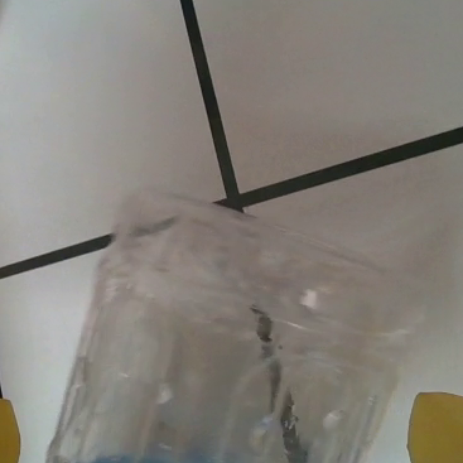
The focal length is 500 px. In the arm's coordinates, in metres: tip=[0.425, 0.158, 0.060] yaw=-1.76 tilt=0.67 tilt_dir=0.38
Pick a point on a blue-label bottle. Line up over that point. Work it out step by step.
Blue-label bottle: pixel (227, 348)
Going straight down, the gripper lands at: (270, 383)
Offset right in the picture ~ -0.011 m
Offset up in the picture ~ 0.008 m
Picture right, in the arm's axes = (cos(yaw), sin(yaw)) = (cos(-1.76), sin(-1.76)) = (-0.188, -0.982)
Picture up, in the arm's axes = (-sin(yaw), cos(yaw)) = (0.982, -0.188)
Move = offset right * picture right + offset up * picture up = -0.011 * (-0.188, -0.982) + 0.008 * (0.982, -0.188) = (0.010, 0.009) m
Goal = tip + move = (0.425, 0.158) + (0.010, 0.009) = (0.435, 0.167) m
Distance to move = sqrt(0.010**2 + 0.009**2) = 0.013 m
Lined up before the move (within 0.02 m)? 0.013 < 0.02, so yes
